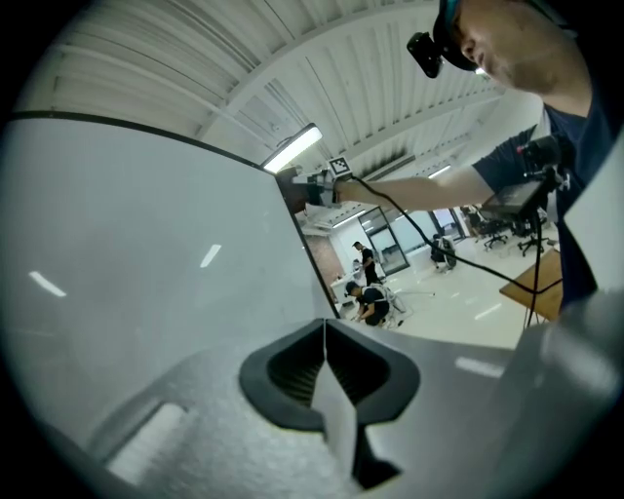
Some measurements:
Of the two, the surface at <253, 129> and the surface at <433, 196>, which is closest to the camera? The surface at <433, 196> is closer.
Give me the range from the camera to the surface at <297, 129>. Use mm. It's about 1401 millimeters away.
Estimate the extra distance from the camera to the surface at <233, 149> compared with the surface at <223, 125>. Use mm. Depth difference is 318 millimeters.
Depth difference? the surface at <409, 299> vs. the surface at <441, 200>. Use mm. 2358 millimeters.
